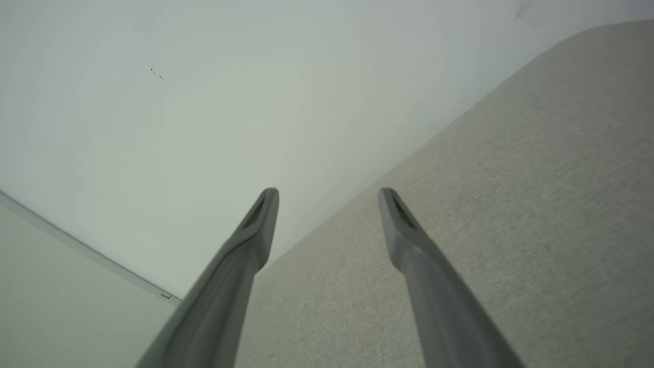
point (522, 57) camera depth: 51.3 centimeters.
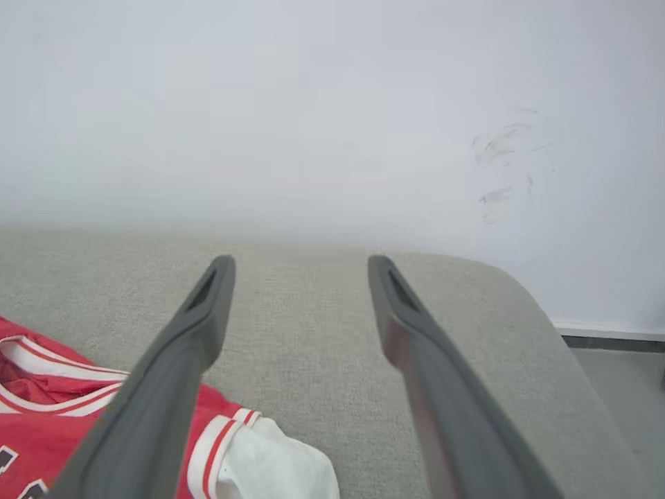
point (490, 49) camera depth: 47.7 centimeters.
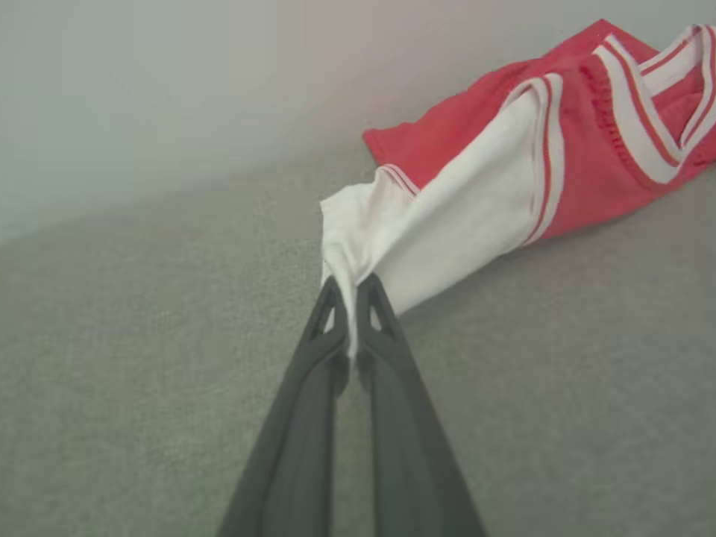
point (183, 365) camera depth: 18.0 centimeters.
